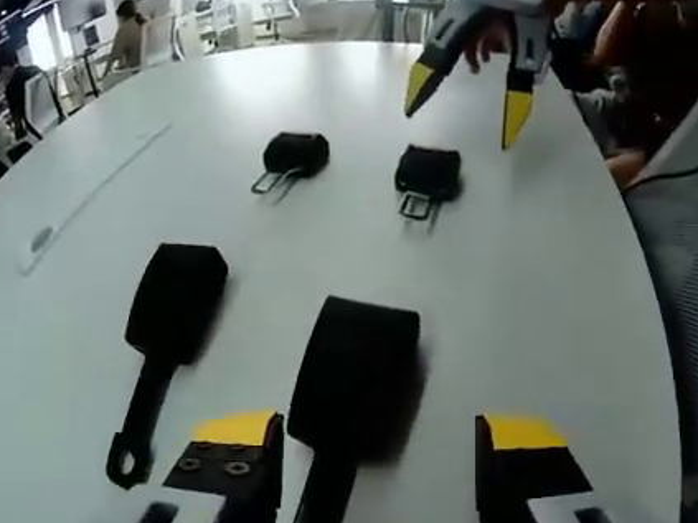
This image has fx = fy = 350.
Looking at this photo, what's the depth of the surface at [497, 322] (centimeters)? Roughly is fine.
approximately 18 cm
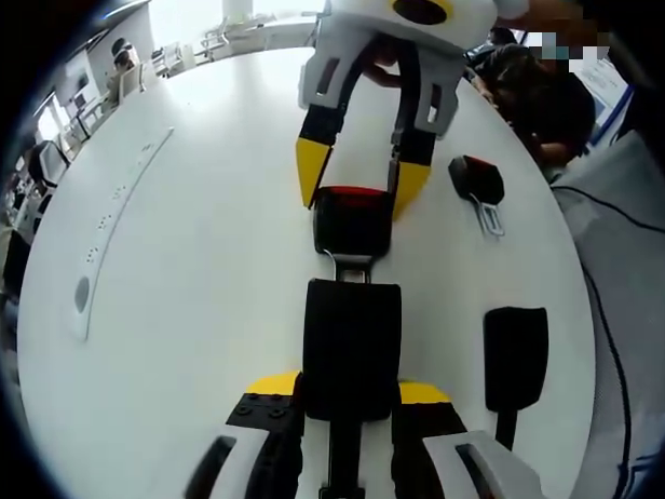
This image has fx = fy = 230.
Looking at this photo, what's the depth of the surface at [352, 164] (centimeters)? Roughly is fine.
approximately 19 cm
